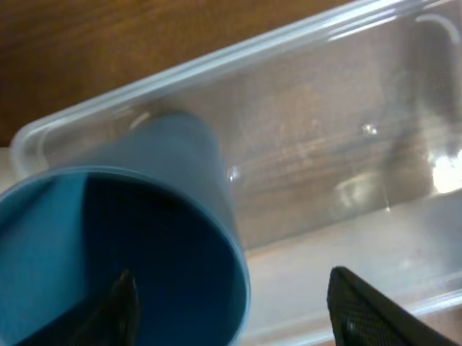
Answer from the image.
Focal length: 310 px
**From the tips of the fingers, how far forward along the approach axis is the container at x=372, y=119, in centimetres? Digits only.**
18.0

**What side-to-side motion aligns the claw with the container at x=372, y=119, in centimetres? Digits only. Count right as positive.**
11.2

